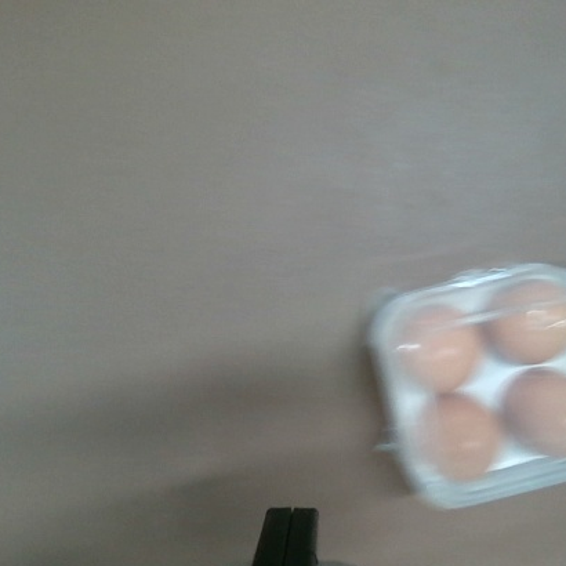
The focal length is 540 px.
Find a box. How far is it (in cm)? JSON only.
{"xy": [497, 388], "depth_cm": 26.2}
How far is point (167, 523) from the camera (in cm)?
29.4
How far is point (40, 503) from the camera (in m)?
0.289
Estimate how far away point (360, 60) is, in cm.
27.5
